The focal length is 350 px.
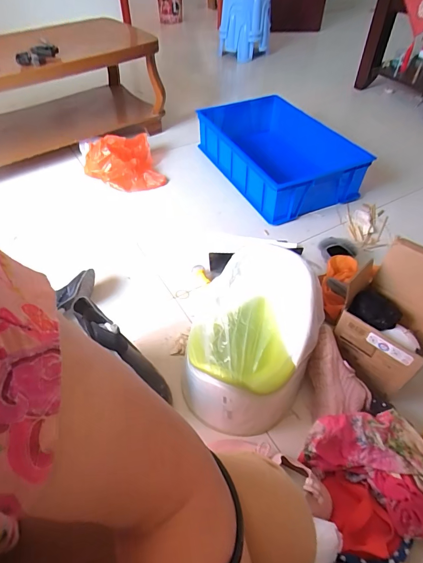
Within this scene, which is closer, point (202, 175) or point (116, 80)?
point (202, 175)

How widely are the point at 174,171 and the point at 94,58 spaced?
20.63 inches

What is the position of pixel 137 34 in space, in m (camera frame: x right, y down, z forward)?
(-0.325, -1.084, 1.520)

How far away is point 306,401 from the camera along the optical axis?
80.5 cm

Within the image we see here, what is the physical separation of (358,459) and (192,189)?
1.097m

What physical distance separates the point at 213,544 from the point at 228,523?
0.016 meters

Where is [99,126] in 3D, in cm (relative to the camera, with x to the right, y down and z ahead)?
(-55.6, -76.7, 170.5)

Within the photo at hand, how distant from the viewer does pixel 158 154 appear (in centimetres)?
167.0

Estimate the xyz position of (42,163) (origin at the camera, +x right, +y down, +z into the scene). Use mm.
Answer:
(-753, -526, 1524)

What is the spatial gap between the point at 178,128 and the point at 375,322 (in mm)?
1411

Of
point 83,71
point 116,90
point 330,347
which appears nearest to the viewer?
point 330,347

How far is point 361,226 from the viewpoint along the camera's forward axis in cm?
124.1

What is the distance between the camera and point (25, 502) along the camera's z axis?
0.137 meters

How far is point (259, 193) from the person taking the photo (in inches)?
49.84

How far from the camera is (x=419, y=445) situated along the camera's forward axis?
0.665 meters

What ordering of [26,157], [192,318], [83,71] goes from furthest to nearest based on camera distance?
[26,157] > [83,71] > [192,318]

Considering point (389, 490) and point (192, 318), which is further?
point (192, 318)

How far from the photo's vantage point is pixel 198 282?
3.432ft

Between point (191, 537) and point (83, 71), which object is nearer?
point (191, 537)

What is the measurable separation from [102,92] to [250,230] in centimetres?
126.8

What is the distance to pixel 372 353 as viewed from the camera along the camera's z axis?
29.02 inches

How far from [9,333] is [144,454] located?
0.338 feet

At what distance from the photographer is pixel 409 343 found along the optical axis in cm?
71.4
